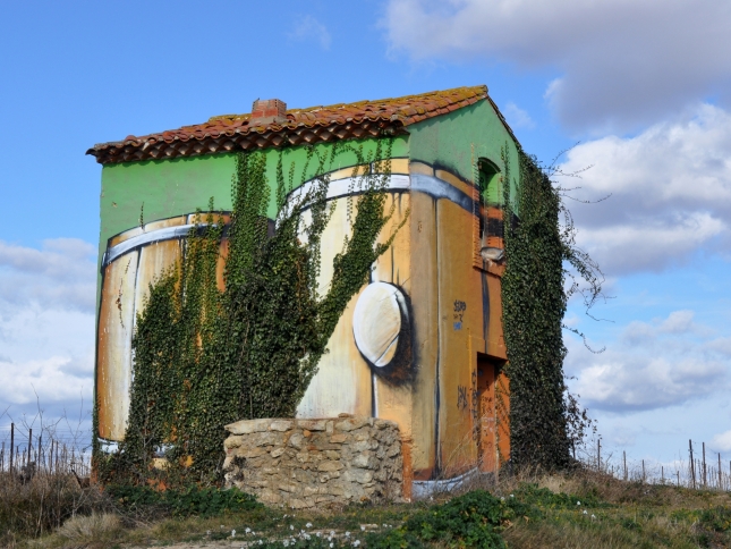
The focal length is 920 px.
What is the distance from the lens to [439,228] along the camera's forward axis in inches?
550

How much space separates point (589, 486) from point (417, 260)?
4695 mm

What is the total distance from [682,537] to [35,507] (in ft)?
24.4

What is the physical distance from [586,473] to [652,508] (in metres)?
3.45

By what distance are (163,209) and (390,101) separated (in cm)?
438

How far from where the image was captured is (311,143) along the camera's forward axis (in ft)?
46.6

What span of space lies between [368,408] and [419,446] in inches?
35.0

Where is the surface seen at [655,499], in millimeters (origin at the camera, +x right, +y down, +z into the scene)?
(4640, 3598, 14814)

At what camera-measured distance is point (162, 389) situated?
14.3m

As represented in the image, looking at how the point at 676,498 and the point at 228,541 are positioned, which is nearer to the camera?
the point at 228,541

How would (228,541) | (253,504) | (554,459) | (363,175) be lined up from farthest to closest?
(554,459) → (363,175) → (253,504) → (228,541)

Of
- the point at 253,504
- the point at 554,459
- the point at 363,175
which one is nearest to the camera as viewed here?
the point at 253,504

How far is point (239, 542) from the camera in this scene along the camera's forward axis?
9230 millimetres

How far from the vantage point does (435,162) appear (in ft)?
46.5

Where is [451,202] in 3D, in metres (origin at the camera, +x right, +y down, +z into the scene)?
(1.35, -1.13, 14.43)

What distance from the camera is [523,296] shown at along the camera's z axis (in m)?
16.3

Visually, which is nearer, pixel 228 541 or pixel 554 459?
pixel 228 541

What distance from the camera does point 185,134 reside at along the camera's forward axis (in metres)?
14.9

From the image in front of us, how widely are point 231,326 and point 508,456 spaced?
5.23 meters

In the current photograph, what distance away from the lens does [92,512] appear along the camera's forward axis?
416 inches

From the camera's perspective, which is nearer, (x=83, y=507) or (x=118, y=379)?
(x=83, y=507)

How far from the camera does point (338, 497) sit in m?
11.8

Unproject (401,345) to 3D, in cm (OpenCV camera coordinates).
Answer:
(52, 101, 1314)
